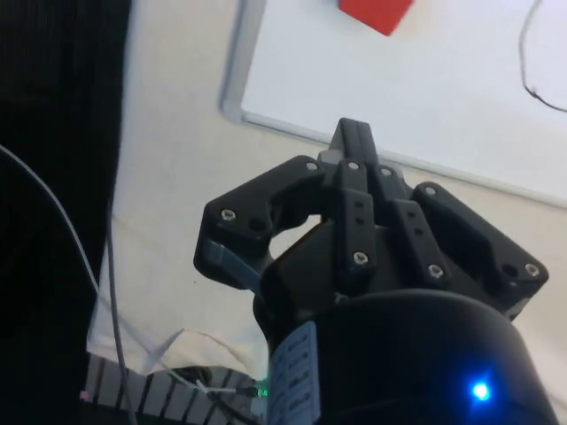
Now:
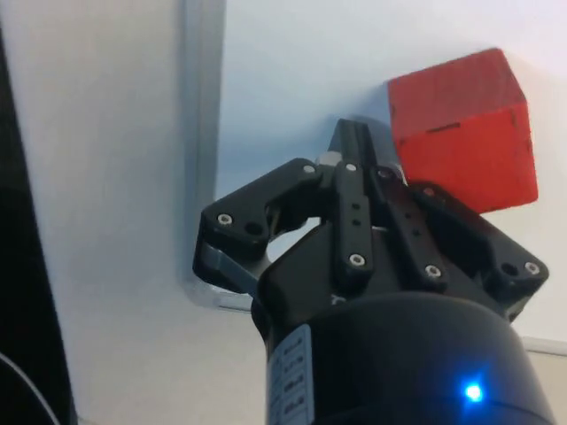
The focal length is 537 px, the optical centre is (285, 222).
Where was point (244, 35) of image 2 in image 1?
out of view
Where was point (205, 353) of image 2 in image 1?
[224, 170]
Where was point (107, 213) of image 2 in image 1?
[185, 40]
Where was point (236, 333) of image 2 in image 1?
[249, 153]
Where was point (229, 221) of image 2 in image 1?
moved
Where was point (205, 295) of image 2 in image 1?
[238, 113]
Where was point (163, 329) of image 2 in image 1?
[198, 145]
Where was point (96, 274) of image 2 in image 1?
[162, 91]
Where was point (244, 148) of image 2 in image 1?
out of view
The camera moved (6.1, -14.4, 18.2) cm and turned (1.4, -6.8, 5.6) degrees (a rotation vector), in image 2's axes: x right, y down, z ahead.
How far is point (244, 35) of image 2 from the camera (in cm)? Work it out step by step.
Same point in image 1: out of view, so can't triangulate
Depth by eye ≈ 24.7 cm
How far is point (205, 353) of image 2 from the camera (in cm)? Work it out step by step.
Same point in image 1: (224, 170)
Lens distortion: small
Without the rotation = (224, 170) rotated by (-1.4, 6.8, -5.6) degrees = (284, 187)
Shift in y = 187 - 353 = -166 px
Pixels from centre = 187 - 222 = -35 px
Depth = (focal length × move down - pixels from centre × move ahead) / shift = (537 × (-14.4) - (-35) × 18.2) / (-166) = (-7732.8 - (-637)) / (-166) = -7095.8 / (-166) = 42.7 cm
